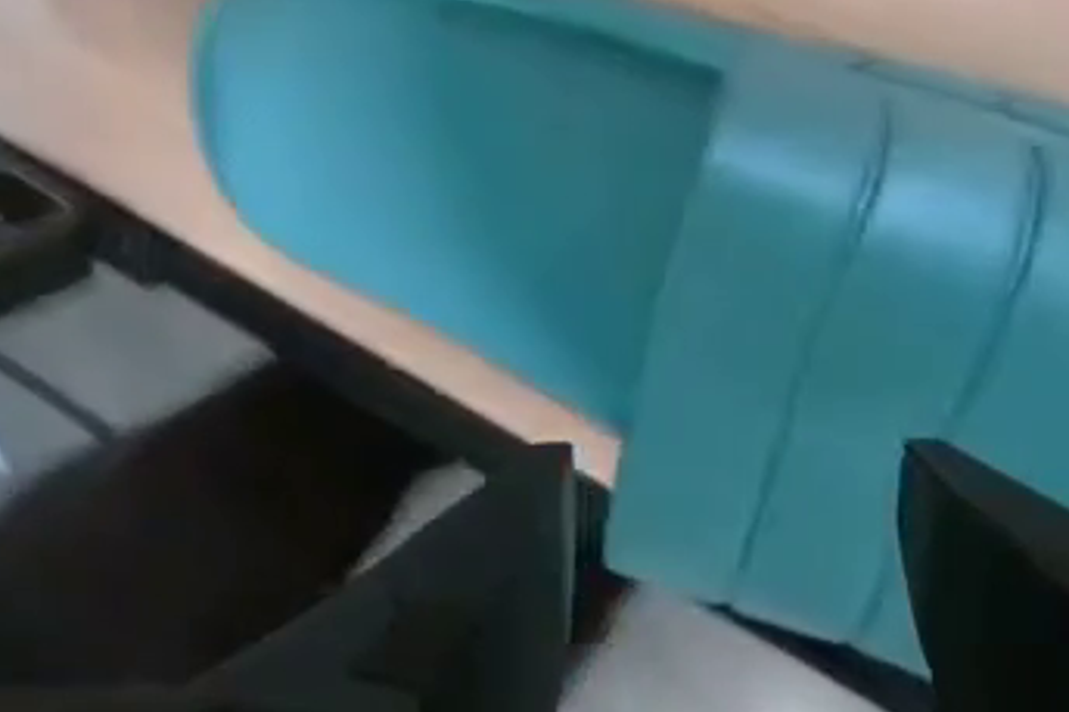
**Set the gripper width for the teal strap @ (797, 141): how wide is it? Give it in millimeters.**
24 millimeters

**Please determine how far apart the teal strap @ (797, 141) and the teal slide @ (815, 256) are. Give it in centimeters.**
1.8 centimeters

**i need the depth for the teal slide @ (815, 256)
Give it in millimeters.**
153 millimeters

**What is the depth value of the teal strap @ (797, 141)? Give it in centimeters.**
15.4 centimeters

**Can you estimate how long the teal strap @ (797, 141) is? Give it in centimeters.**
9.7 centimeters

